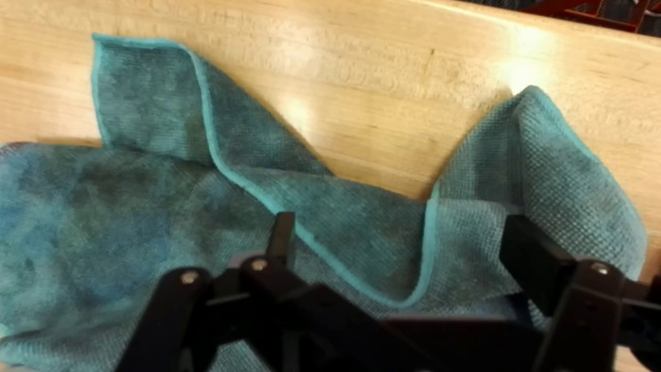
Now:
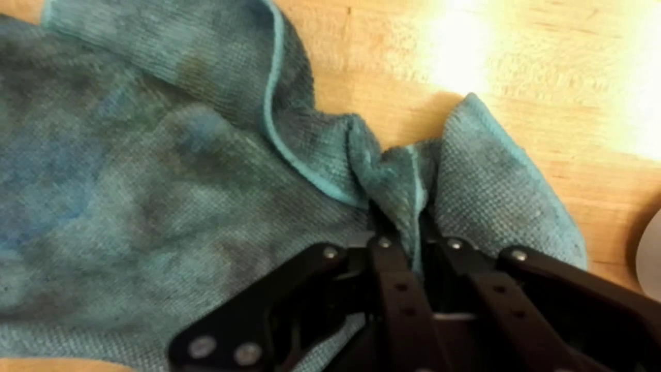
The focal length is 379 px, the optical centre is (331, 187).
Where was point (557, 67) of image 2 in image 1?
[607, 108]
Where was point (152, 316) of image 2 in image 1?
hidden
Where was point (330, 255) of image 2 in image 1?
on the gripper
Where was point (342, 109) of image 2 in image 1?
[418, 128]
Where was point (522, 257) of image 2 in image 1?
on the gripper
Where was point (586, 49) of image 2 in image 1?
[634, 95]
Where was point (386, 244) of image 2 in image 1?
on the gripper
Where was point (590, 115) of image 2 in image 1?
[634, 151]
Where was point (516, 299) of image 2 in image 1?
on the gripper
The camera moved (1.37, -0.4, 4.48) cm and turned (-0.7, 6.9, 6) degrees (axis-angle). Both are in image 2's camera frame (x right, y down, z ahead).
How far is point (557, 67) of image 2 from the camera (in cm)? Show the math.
Same point in image 1: (607, 108)
Lens distortion: small
Without the rotation = (607, 108) rotated by (0.7, -6.9, -6) degrees = (534, 85)
Disparity in x = 534 - 557 = -23 px
Pixels from centre = 534 - 331 = 203 px
Depth = (focal length * move right - pixels from centre * move ahead) / disparity = (379 * 1.37 - 203 * 4.48) / (-23) = (519.23 - 909.44) / (-23) = -390.21 / (-23) = 17.0 cm
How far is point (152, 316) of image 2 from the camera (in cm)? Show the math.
Same point in image 1: hidden, so can't triangulate
Depth ≈ 16.9 cm
